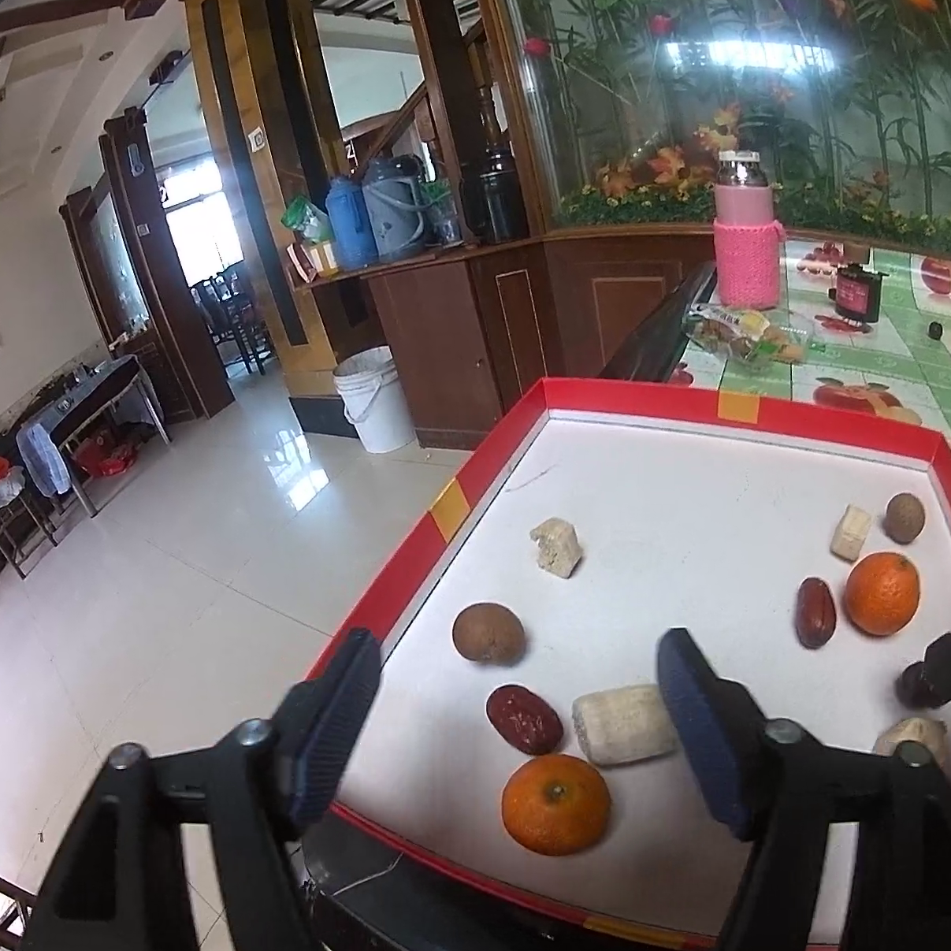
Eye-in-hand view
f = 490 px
(1) To bring the red-rimmed tray seen at (824, 428) to the brown round fruit seen at (489, 633), is the motion to the right or to the left in the image? Format: JSON
Solution: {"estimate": "left"}
(2) In terms of the image's left and right, which way does the red-rimmed tray seen at (824, 428) go to reach the red date seen at (525, 719)? Format: JSON
Solution: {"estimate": "left"}
(3) Would you say the red-rimmed tray seen at (824, 428) is closer to the viewer than the red date seen at (525, 719), or farther from the viewer? Format: JSON
Solution: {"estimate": "farther"}
(4) The red-rimmed tray seen at (824, 428) stays where it is. Does the pale root chunk seen at (623, 723) need to be moved left or right to reach it? Format: JSON
Solution: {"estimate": "right"}
